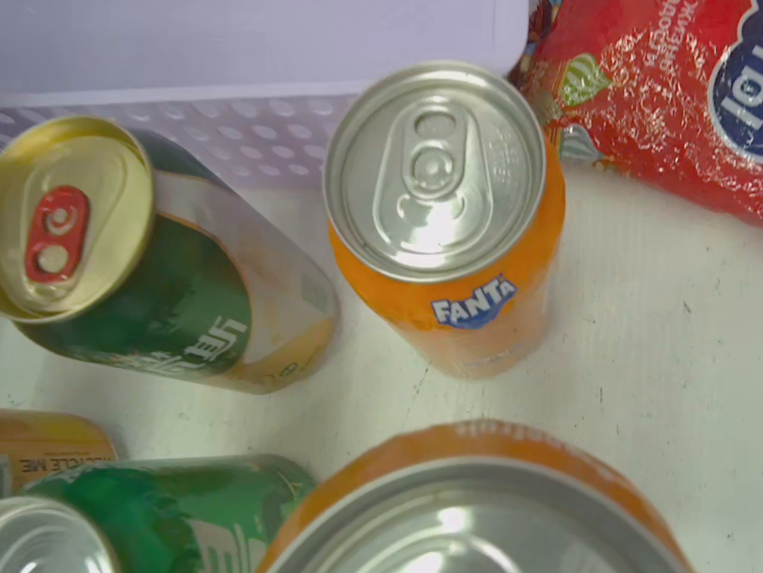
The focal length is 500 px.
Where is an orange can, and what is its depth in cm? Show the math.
Pixel: (443, 171)
Edges: (329, 220), (563, 220)
Apparent size = 563 − 329 = 234 px
Real size ≈ 5.8 cm
Distance = focal length × real size ÷ apparent size = 500 × 5.8 ÷ 234 = 12.4 cm
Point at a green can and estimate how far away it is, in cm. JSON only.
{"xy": [120, 253], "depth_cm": 12.9}
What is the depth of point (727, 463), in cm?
20.7
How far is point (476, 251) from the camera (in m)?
0.12
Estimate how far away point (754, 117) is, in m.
0.20
